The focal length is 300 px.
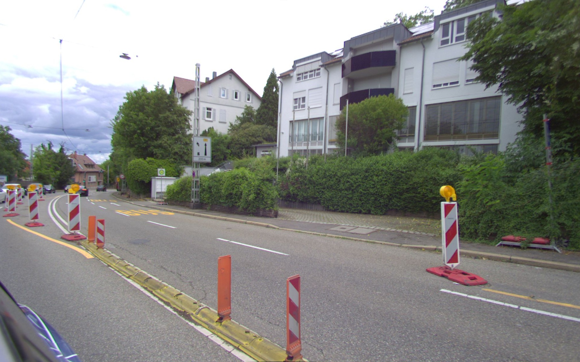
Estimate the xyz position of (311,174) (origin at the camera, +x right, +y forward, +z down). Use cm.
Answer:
(165, 1877, -35)

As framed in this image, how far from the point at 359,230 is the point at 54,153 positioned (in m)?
79.5

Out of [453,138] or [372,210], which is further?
[453,138]

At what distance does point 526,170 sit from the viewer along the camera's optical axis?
380 inches

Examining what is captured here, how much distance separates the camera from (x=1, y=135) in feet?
163

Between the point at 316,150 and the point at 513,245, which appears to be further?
the point at 316,150

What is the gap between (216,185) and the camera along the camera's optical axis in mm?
17735

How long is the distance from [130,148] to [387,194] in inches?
1199

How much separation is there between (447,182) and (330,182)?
244 inches

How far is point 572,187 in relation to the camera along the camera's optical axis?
23.4 ft

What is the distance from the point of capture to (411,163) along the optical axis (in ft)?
48.1

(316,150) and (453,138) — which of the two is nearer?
(453,138)

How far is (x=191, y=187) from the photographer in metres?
20.7

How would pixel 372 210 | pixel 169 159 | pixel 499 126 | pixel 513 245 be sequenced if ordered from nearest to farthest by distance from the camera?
pixel 513 245 < pixel 372 210 < pixel 499 126 < pixel 169 159

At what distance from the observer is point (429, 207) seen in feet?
44.7

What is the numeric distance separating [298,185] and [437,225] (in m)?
9.89

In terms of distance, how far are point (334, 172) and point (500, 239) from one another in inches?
397

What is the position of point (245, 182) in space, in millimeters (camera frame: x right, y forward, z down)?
(-2070, 15671, 129)

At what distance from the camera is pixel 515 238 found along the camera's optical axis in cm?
718

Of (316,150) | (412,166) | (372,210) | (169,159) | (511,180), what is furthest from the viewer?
(169,159)

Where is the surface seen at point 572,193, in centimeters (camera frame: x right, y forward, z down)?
(675, 709, 30)

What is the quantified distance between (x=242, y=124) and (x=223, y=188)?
1218 inches

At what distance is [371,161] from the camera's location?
16.2m
